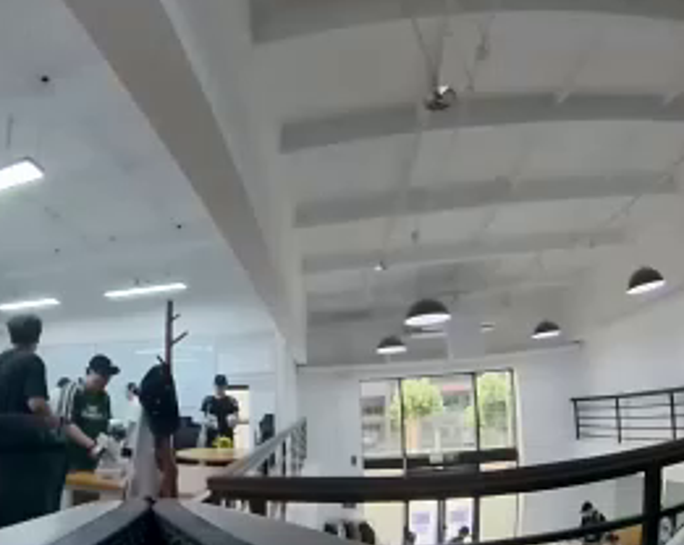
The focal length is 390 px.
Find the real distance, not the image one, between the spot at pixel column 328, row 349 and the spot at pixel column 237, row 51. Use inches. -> 233.0in.
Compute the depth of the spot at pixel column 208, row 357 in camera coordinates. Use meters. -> 5.738m.
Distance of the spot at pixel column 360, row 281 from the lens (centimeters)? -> 707.7cm.
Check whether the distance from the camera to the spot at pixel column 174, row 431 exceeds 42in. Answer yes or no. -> Yes.
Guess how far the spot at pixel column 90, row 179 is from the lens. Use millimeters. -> 3485mm.
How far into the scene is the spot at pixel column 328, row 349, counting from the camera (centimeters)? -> 750.0cm.
